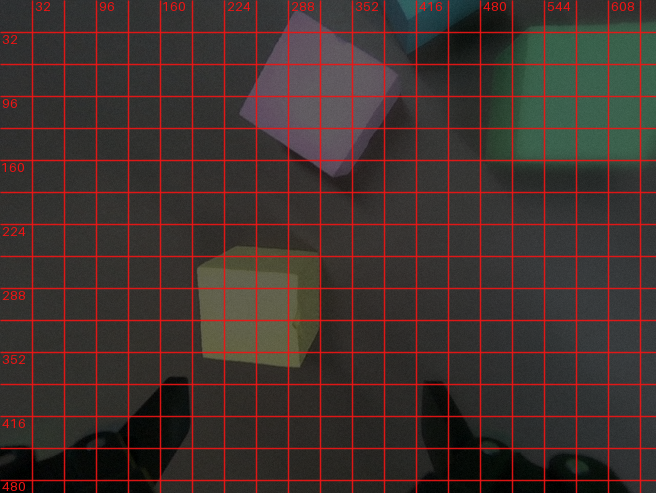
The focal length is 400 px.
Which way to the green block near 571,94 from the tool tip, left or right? right
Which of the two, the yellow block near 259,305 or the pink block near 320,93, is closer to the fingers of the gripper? the yellow block
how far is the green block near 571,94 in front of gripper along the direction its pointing 2.9 centimeters
